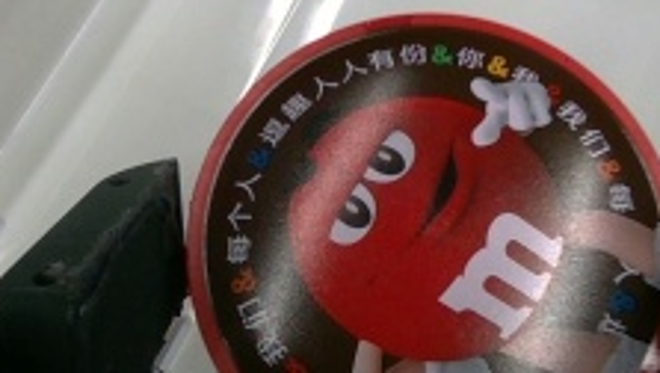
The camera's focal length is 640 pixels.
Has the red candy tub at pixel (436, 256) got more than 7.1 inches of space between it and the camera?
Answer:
No.
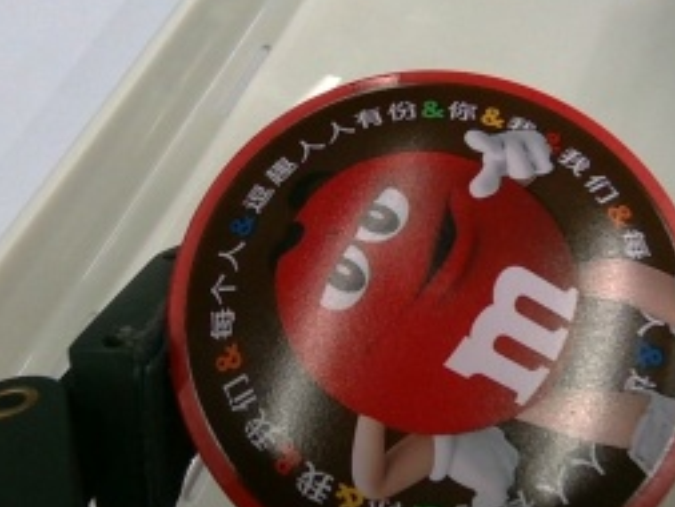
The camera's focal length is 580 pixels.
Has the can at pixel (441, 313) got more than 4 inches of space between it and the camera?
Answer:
No.
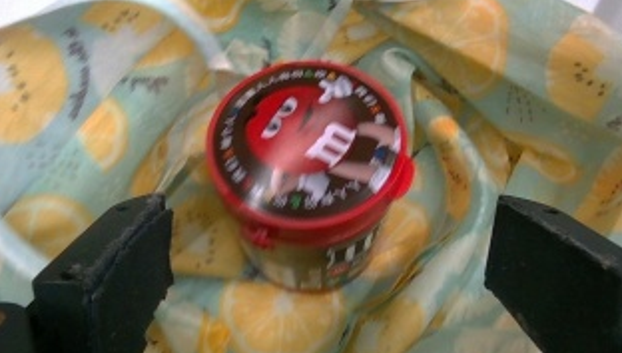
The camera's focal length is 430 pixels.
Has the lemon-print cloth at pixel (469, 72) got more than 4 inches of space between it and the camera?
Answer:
Yes.
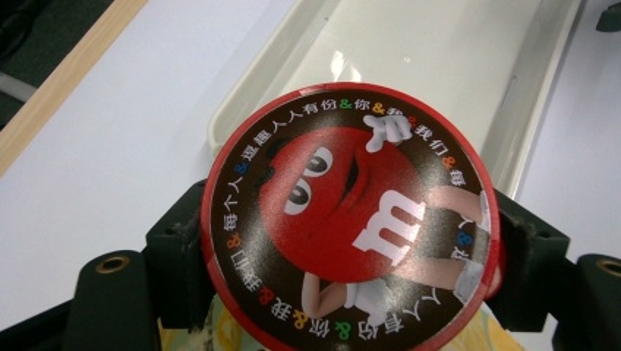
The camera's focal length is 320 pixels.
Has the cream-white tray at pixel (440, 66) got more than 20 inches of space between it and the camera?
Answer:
No.
